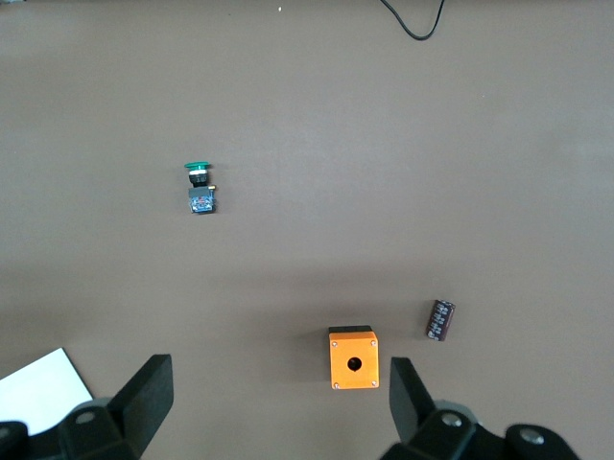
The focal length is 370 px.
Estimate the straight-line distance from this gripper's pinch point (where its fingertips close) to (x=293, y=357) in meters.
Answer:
0.49

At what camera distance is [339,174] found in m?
0.60

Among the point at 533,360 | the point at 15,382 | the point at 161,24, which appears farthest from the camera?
the point at 533,360

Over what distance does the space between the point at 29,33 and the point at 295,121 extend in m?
0.45

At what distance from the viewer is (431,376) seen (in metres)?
0.63

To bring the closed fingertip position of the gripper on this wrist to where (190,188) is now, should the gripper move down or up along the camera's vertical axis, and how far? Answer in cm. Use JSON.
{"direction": "up", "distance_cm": 12.7}

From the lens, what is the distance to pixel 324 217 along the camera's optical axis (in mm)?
609

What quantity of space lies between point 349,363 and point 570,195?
452 millimetres

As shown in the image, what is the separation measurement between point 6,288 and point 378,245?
0.63 metres

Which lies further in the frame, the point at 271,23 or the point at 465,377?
the point at 465,377

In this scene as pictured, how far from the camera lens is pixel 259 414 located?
63.8 cm

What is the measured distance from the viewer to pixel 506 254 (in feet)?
2.01

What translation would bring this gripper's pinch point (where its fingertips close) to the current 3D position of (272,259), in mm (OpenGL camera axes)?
(-49, 14, -451)

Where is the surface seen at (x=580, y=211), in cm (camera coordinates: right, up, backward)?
(44.7, 3.3, -60.5)

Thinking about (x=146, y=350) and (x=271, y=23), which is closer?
(x=271, y=23)

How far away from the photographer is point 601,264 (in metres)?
0.61

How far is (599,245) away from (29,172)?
950 mm

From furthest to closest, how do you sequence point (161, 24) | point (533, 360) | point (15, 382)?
point (533, 360) → point (161, 24) → point (15, 382)

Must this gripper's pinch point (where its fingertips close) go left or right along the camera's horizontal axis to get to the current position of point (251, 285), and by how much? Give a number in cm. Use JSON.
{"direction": "left", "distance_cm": 8.5}

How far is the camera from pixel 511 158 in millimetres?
599

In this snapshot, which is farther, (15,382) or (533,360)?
(533,360)

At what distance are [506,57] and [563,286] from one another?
386 millimetres

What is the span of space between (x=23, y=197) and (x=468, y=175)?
2.408 ft

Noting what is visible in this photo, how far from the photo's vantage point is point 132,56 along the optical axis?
0.59m

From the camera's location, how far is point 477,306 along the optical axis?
0.62 meters

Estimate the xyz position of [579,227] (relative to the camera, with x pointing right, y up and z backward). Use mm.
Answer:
(447, 6, -607)

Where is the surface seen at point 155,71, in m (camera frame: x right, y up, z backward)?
(-0.247, 0.258, -0.592)
